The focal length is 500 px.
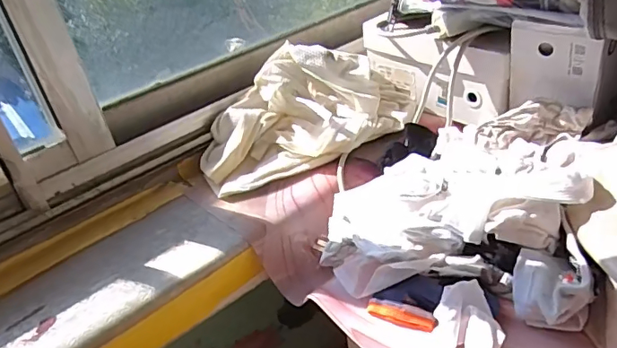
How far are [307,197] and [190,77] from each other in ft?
0.85

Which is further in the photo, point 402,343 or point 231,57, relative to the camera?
point 231,57

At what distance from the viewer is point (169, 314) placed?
55.0 centimetres

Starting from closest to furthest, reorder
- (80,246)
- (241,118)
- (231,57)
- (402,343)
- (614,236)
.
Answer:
(614,236) < (402,343) < (80,246) < (241,118) < (231,57)

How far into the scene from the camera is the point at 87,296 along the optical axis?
0.56 meters

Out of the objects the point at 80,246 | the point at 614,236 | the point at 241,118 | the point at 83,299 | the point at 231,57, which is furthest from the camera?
the point at 231,57

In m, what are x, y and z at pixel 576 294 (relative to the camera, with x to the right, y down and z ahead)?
(0.228, 0.103, 0.427)

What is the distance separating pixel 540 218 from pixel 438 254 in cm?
10.6

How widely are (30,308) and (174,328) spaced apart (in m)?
0.16

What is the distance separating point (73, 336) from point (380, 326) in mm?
312

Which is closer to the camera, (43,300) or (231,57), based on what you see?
(43,300)

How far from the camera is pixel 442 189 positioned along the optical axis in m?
0.58

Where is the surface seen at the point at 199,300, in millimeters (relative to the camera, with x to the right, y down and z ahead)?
(-125, 144, 574)

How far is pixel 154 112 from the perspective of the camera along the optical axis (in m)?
0.71

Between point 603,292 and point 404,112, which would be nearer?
point 603,292

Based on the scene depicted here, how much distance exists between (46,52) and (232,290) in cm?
34.4

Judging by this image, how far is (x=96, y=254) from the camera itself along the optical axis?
62.4cm

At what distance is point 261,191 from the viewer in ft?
2.19

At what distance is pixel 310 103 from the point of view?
0.70m

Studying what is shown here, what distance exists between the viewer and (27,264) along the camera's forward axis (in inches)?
24.28

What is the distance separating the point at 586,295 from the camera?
428mm

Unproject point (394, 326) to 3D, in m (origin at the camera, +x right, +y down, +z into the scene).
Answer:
(0.084, 0.149, 0.491)

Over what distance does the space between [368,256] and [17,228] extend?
16.34 inches
